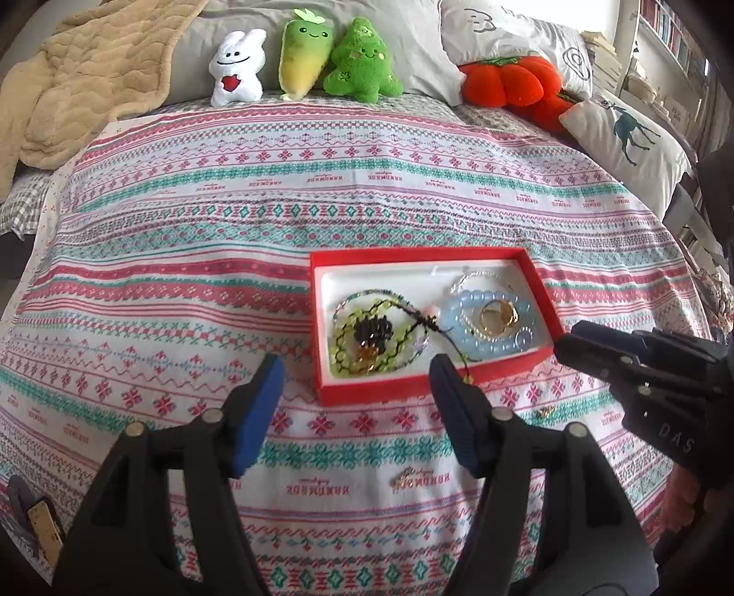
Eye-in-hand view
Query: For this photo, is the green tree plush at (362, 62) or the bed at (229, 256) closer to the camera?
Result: bed
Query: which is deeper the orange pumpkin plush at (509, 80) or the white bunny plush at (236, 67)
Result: orange pumpkin plush
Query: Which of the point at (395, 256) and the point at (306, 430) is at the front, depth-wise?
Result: point at (306, 430)
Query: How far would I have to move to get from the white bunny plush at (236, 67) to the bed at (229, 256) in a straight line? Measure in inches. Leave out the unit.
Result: 18.1
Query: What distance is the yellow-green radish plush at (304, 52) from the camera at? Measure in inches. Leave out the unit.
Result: 15.7
